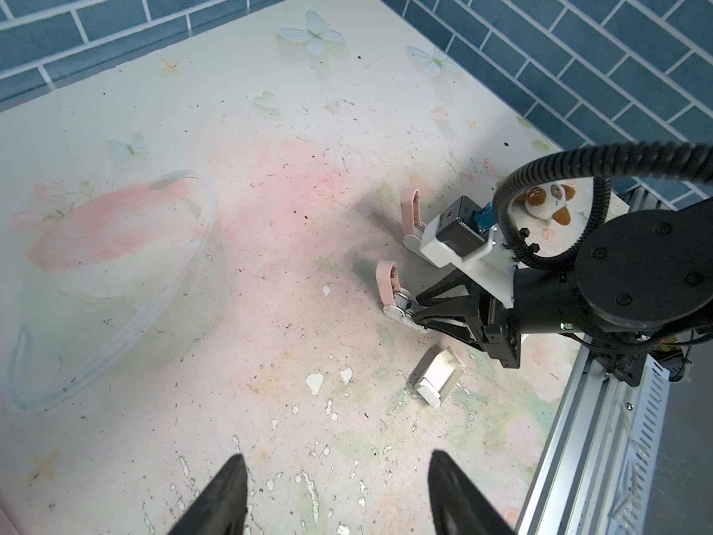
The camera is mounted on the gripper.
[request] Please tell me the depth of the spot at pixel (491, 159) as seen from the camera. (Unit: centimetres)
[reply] Depth: 54.6 cm.
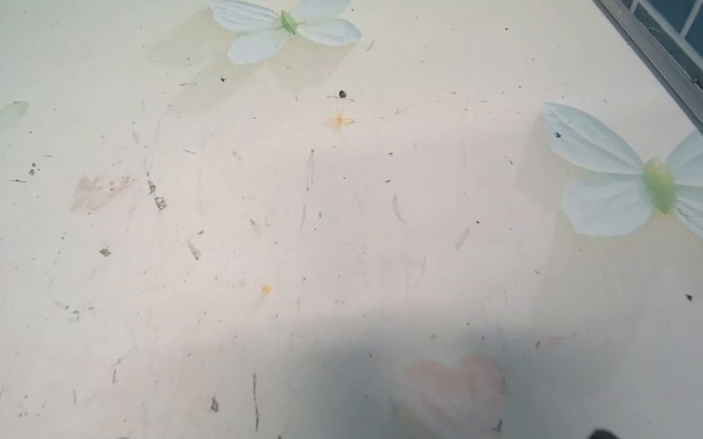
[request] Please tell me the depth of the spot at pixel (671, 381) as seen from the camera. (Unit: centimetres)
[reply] Depth: 16.6 cm.
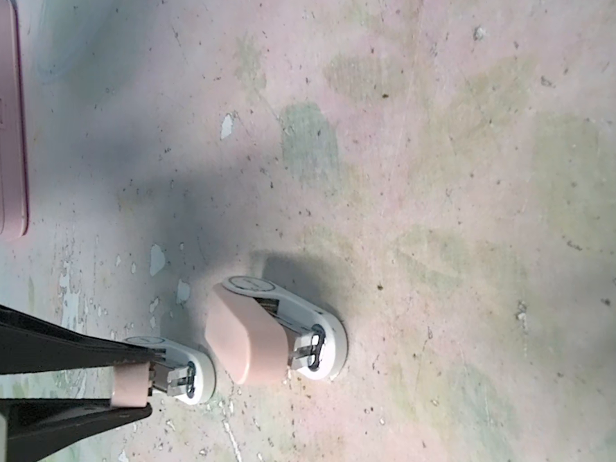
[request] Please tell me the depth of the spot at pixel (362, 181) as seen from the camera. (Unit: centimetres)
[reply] Depth: 19.8 cm.
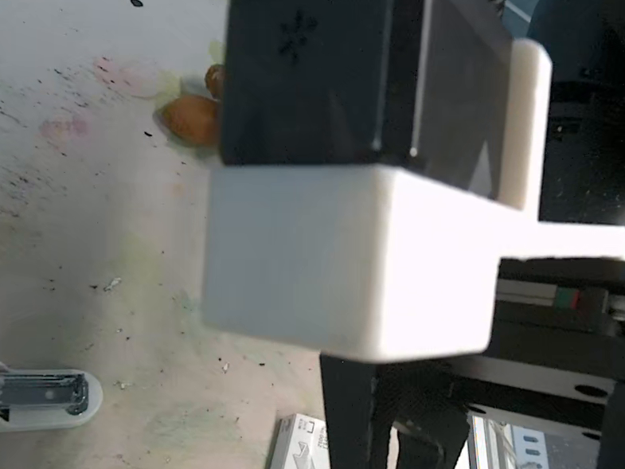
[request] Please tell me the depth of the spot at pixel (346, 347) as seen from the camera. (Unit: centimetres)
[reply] Depth: 5.7 cm.
